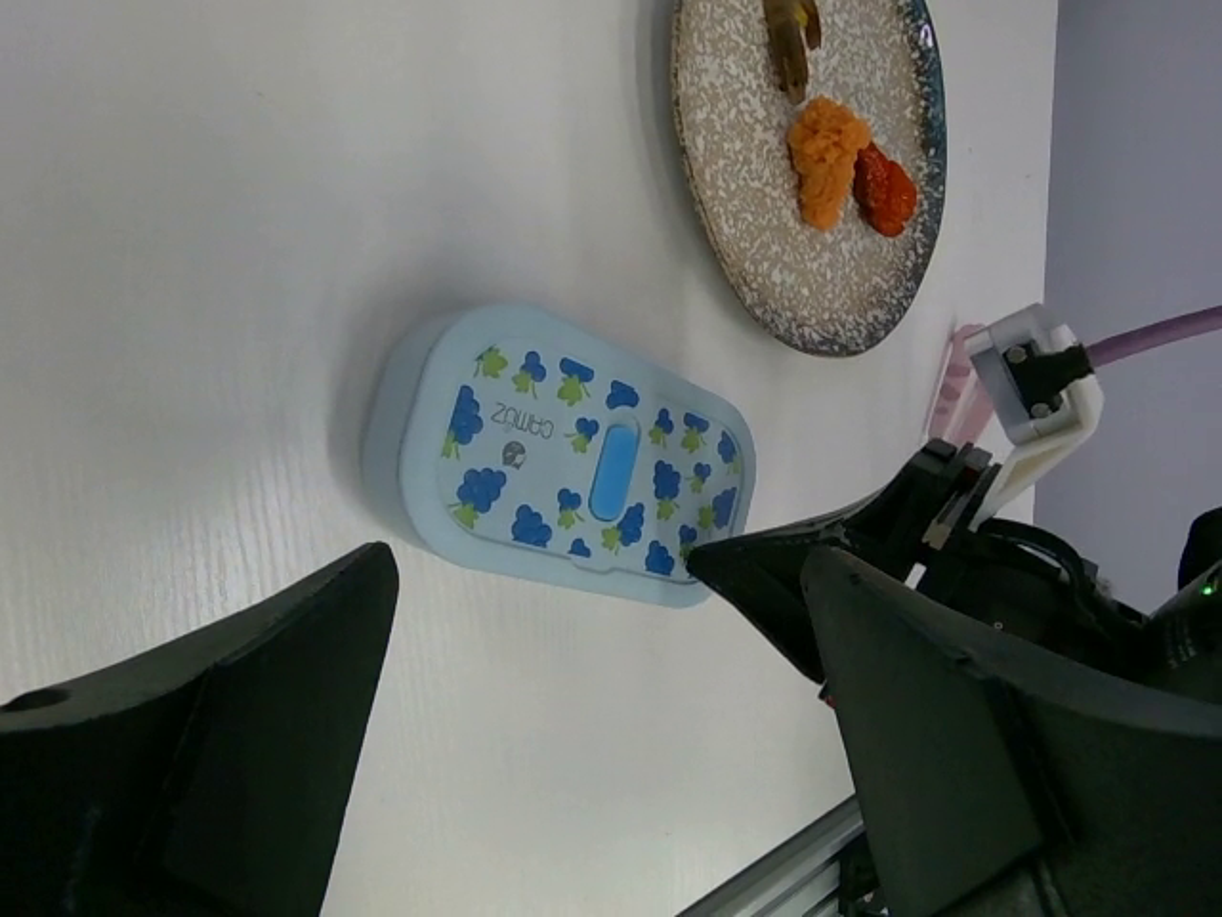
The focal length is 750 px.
As the camera sees it, how much left or right, up or down, and forward or back does the plate located at column 785, row 247 need to travel to get to the food located at column 827, row 157? Answer in metres. Answer: Right: 0.02 m; up: 0.04 m; back: 0.03 m
The lunch box located at column 562, row 480 doesn't move. Which direction in the frame, up or down, does the food have to travel to reach it? Answer: Down
Considering the gripper fingers open to 0.2 m, is the lunch box located at column 562, row 480 too wide to fit between them? Answer yes or no. Answer: No
depth check: moving the lunch box located at column 562, row 480 to the plate located at column 785, row 247, does it go closer to the camera or farther from it? Answer: Farther
Relative to the lunch box located at column 562, row 480, which way is the food in the photo: right or left? Answer: Right
